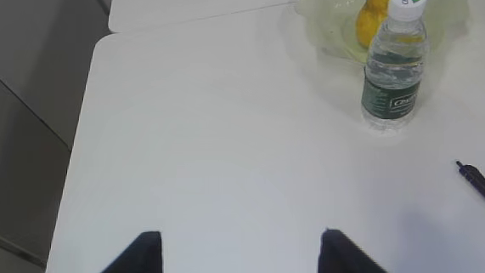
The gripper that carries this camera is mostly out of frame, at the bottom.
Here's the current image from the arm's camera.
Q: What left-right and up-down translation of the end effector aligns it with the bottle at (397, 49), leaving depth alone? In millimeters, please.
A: 159 millimeters to the right / 17 millimeters up
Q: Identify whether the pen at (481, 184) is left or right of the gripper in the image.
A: right
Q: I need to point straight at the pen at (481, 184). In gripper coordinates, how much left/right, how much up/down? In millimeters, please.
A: 261 millimeters to the right / 122 millimeters down
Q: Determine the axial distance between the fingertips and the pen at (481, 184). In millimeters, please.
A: approximately 305 millimeters
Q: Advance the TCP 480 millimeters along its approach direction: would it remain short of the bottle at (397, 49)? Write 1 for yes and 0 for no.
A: 0
